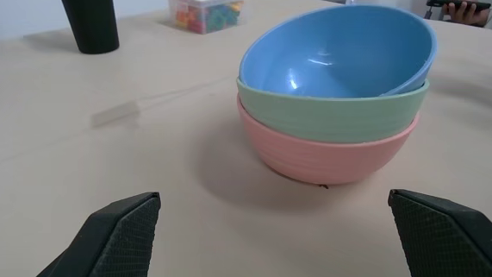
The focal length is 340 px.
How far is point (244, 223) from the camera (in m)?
0.229
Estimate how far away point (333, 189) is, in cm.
25.6
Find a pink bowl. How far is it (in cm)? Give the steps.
Location: (306, 160)
Edges: (249, 137), (396, 152)
Size in pixels = sqrt((396 - 249)^2 + (152 - 137)^2) = 148 px
Physical size ≈ 9.8 cm
Distance from the camera = focal length * physical size / size in pixels = 340 * 9.8 / 148 = 22.5 cm
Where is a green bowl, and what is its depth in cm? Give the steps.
Location: (331, 120)
Edges: (246, 111), (417, 111)
Size in pixels = 417 - 246 = 171 px
Physical size ≈ 10.4 cm
Distance from the camera = focal length * physical size / size in pixels = 340 * 10.4 / 171 = 20.7 cm
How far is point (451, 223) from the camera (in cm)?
7.3
